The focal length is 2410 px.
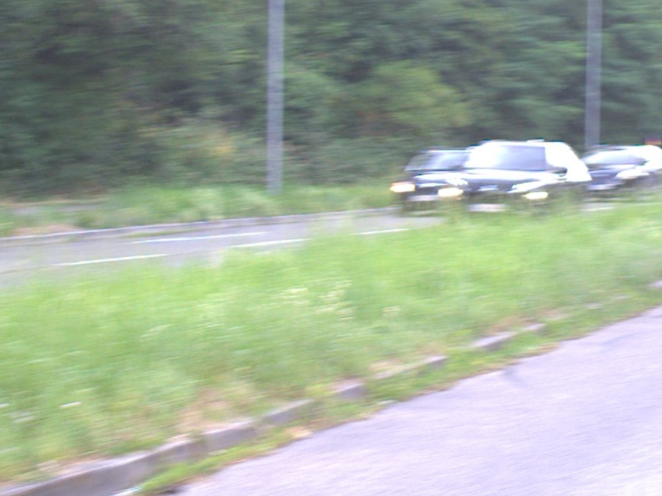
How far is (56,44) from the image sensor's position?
46.9 meters

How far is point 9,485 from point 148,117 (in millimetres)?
46312

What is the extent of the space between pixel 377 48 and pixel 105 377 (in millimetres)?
62338

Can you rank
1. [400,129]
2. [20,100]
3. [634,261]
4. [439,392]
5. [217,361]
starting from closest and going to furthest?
1. [217,361]
2. [439,392]
3. [634,261]
4. [20,100]
5. [400,129]

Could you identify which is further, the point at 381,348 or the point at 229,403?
the point at 381,348

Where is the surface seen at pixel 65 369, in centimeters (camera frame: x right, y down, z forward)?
(-125, 56, 1142)

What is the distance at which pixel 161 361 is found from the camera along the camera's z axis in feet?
41.5

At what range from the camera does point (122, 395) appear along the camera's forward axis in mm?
12114

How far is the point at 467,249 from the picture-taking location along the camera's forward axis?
2187cm

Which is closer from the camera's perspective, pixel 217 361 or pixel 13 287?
pixel 13 287

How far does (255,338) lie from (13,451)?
3.70 meters

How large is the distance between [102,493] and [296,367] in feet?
10.8

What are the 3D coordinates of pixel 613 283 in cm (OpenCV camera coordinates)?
(272, 34, 2316)

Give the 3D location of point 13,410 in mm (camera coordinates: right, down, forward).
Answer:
(-1407, 715, 10781)

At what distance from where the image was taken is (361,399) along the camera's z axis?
14.3 m

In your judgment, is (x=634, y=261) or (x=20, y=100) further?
(x=20, y=100)

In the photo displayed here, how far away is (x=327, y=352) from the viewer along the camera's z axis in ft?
47.4

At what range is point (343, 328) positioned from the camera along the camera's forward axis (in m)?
15.2

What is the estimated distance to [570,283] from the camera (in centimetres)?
2132

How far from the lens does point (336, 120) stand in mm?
66488

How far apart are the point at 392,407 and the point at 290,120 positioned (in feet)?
170

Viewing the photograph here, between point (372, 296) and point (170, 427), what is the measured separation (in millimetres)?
4879

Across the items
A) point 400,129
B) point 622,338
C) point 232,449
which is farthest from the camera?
point 400,129
